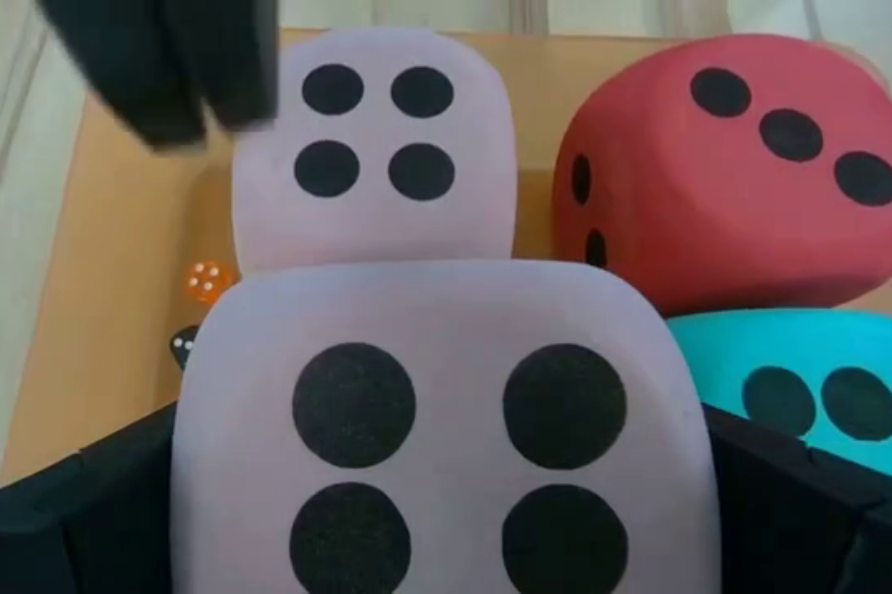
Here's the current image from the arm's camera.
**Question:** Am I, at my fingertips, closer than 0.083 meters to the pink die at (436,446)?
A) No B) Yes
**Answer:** B)

